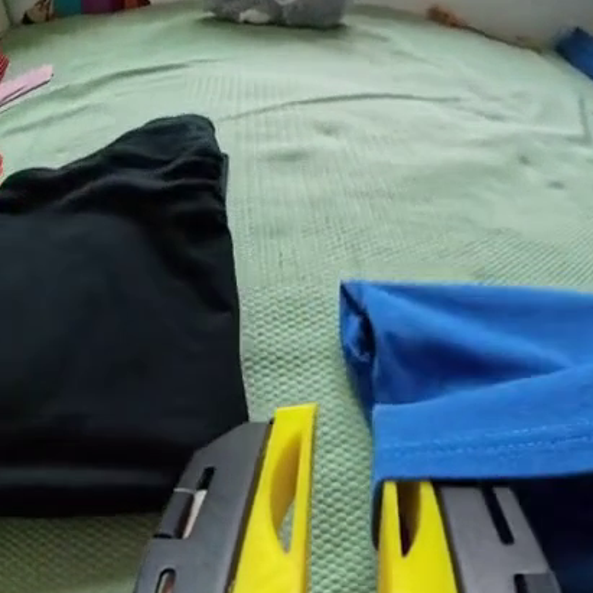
Estimate how far from the lens the spot at column 344, row 126 is. Tell me briefly.
Around 53.7 cm.
The spot at column 410, row 77: more than 100 cm from the lens or not? True or false?
false
What distance separates the spot at column 354, row 485 from the camera? Answer in a sentence.
The depth is 24.7 cm.
From the camera, how far is the spot at column 377, row 87? Tell me briefly.
Around 66.4 cm.
From where this photo was taken, how far away is the spot at column 345, row 196? Tell me briefly.
Depth: 42.9 cm.
